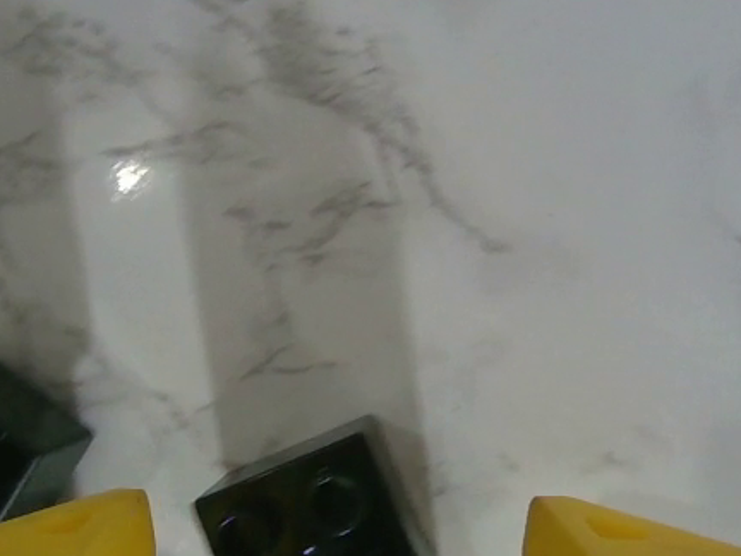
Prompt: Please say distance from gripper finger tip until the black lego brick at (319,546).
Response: Roughly 10 millimeters.

